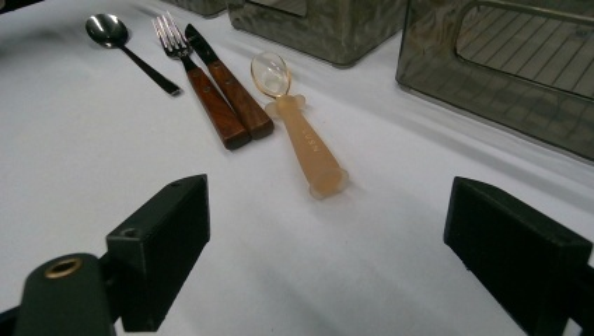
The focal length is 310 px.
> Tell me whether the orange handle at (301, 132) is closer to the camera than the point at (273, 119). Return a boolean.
True
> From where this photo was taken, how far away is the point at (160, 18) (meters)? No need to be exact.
Roughly 0.34 meters.
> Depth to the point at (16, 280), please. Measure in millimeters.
Roughly 149 millimeters.
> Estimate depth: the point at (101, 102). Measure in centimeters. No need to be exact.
Roughly 25 centimeters.
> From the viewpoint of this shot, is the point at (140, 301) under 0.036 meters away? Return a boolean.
False
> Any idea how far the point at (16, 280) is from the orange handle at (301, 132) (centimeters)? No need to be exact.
Roughly 16 centimeters.
